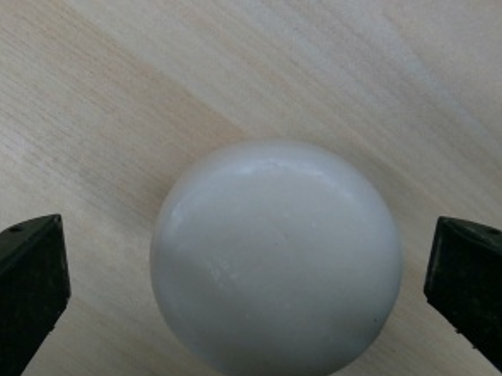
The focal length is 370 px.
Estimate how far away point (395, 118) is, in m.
0.118
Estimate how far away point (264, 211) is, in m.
0.091
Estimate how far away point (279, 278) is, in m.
0.093
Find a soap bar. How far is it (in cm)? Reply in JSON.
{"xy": [276, 257], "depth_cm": 9.2}
